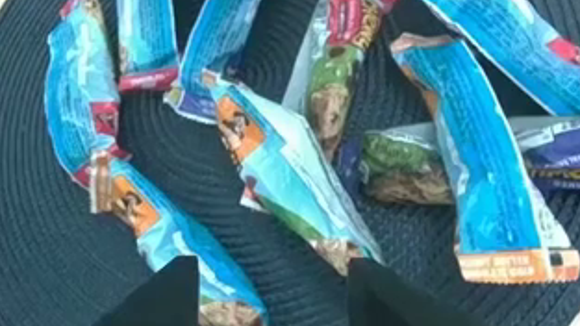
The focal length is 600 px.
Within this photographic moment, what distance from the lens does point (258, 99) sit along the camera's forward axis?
0.273 meters

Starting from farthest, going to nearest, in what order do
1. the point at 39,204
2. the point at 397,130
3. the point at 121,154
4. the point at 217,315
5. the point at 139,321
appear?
the point at 39,204, the point at 121,154, the point at 397,130, the point at 217,315, the point at 139,321

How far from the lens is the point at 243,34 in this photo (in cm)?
31.4

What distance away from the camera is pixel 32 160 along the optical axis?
334 millimetres

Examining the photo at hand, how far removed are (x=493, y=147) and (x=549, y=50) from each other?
0.063 m

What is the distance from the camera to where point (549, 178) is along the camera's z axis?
255 mm

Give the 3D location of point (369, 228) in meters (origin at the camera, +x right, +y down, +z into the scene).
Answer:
(0.035, 0.030, 0.279)

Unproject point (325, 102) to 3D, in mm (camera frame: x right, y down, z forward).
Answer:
(15, -27, 278)

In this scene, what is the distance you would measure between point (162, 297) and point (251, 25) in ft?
0.822

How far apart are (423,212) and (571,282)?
0.208ft

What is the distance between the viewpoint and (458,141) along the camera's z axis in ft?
0.802

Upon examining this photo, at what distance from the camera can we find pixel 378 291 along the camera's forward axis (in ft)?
0.299

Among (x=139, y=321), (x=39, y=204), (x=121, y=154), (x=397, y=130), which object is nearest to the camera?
(x=139, y=321)

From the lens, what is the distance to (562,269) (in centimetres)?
21.7

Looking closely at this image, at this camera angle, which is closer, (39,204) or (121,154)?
(121,154)

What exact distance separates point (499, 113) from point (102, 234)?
196mm

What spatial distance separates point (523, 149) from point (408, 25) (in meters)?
0.097

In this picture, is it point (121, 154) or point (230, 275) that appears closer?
point (230, 275)

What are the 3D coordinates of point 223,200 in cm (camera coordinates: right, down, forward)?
(-3.4, 1.9, 29.8)

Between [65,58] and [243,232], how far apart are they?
0.147 meters

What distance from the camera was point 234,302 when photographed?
24.7 centimetres

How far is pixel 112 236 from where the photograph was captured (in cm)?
30.3

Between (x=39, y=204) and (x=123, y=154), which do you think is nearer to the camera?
(x=123, y=154)
